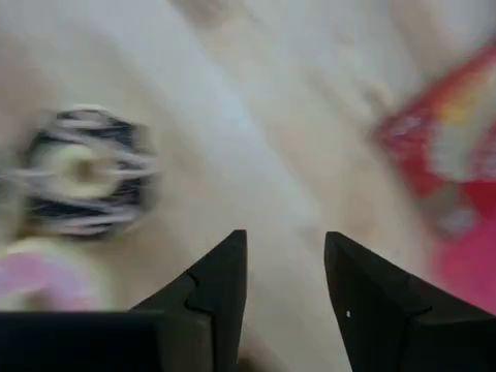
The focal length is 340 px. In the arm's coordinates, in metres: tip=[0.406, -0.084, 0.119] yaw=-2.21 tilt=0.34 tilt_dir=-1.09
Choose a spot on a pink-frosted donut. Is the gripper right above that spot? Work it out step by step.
Pink-frosted donut: pixel (42, 272)
Spot straight below the gripper: (243, 204)
Gap right in the picture ≈ -0.120 m
Gap up in the picture ≈ -0.035 m
Picture right, in the arm's axes = (cos(yaw), sin(yaw)) = (cos(-2.21), sin(-2.21)) = (-0.597, -0.803)
Picture up, in the arm's axes = (-sin(yaw), cos(yaw)) = (0.803, -0.597)
Move = gap right × picture right + gap up × picture up = -0.120 × (-0.597, -0.803) + (-0.035) × (0.803, -0.597) = (0.044, 0.117) m
Target = tip + move = (0.406, -0.084) + (0.044, 0.117) = (0.450, 0.033) m
Distance to move = √(0.044² + 0.117²) = 0.125 m
Lined up (within 0.02 m)? 0.125 ≥ 0.02, so no
